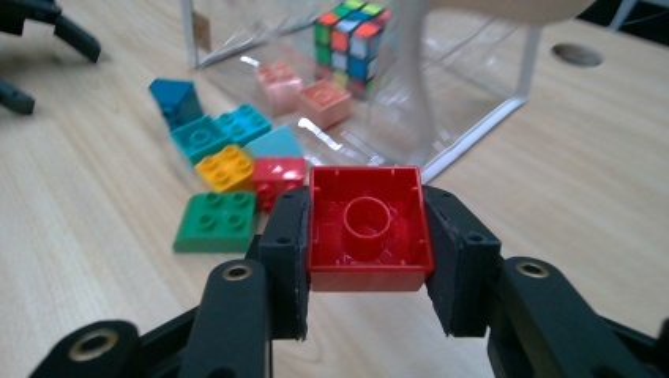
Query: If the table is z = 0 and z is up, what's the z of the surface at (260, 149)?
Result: approx. 27 mm
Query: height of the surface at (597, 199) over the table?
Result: approx. 0 mm
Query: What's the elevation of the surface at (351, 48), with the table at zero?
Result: approx. 45 mm
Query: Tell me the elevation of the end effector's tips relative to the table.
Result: approx. 92 mm
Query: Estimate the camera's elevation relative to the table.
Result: approx. 182 mm
